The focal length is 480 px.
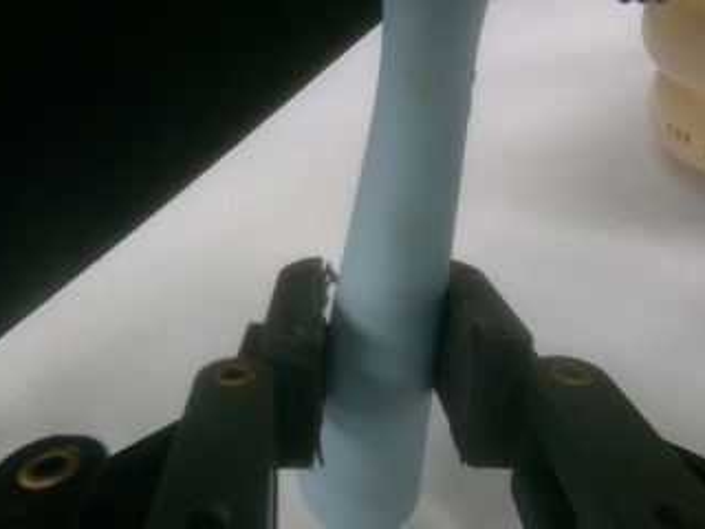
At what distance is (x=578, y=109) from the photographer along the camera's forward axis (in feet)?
0.811

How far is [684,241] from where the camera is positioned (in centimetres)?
16.9

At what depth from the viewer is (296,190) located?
31.6 centimetres

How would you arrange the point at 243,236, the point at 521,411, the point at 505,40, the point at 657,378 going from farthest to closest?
the point at 505,40
the point at 243,236
the point at 657,378
the point at 521,411

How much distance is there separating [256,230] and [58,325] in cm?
16.4

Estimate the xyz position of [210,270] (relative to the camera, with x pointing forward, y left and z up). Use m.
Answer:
(0.292, 0.088, -0.003)

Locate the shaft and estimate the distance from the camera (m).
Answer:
(404, 298), 0.084 m

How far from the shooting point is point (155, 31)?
476 millimetres

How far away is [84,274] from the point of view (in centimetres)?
37.1

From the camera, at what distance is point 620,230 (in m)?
0.184

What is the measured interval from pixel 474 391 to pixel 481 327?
10 mm

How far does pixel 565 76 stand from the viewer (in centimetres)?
27.4

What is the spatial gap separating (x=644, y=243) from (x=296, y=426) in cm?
15.4

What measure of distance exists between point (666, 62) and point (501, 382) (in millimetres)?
149

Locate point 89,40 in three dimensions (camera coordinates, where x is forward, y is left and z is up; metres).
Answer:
(0.446, 0.253, 0.215)

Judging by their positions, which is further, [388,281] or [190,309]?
[190,309]

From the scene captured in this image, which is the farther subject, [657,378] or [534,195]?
[534,195]

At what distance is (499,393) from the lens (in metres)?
0.075
